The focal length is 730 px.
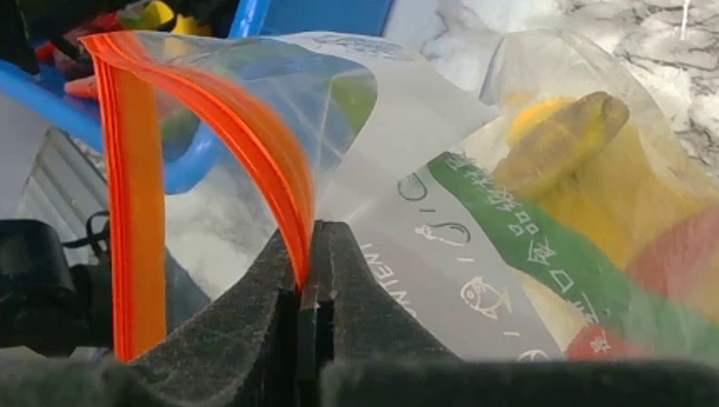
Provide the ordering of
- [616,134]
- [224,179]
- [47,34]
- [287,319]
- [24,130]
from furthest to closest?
[24,130]
[224,179]
[47,34]
[616,134]
[287,319]

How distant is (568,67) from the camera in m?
0.369

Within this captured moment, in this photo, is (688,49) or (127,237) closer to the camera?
(127,237)

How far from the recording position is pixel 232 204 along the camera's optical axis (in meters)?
0.544

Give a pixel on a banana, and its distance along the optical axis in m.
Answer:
[653, 214], 0.306 m

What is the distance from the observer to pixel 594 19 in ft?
1.208

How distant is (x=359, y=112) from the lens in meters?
0.183

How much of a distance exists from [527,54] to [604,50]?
1.65 inches

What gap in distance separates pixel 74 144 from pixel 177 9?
366 mm

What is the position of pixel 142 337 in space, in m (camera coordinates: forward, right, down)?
(0.172, -0.051, 0.031)

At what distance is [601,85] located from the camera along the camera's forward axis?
35.3 centimetres

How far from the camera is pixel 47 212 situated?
74.9 cm

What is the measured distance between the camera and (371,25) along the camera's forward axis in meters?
0.451

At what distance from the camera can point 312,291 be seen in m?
0.105

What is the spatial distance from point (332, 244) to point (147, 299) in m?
0.068

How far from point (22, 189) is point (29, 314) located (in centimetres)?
35.7

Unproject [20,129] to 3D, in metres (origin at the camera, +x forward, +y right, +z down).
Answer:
(0.761, -0.363, -0.080)

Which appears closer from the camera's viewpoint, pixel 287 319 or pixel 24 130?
pixel 287 319
